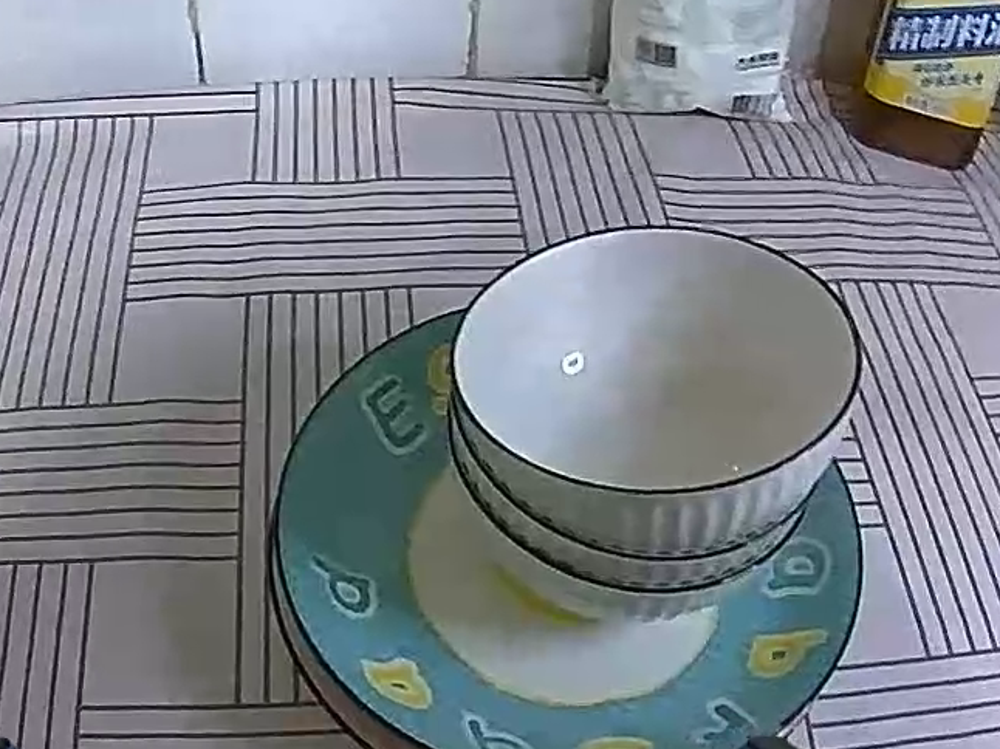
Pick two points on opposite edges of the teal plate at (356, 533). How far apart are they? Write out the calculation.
Physical size ≈ 18.7 cm
Opposite edges: (279, 481), (810, 703)
Size in the image = √((810 − 279)² + (703 − 481)²) = 576 px
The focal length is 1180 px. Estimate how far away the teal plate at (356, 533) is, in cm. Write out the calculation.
Distance from the camera = focal length × physical size ÷ size in the image = 1180 × 18.7 ÷ 576 = 38.3 cm
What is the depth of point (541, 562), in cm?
33.2
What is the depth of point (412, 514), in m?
0.40
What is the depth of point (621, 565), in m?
0.31
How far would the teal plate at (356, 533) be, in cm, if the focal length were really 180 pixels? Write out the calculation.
Distance from the camera = focal length × physical size ÷ size in the image = 180 × 18.7 ÷ 576 = 5.8 cm
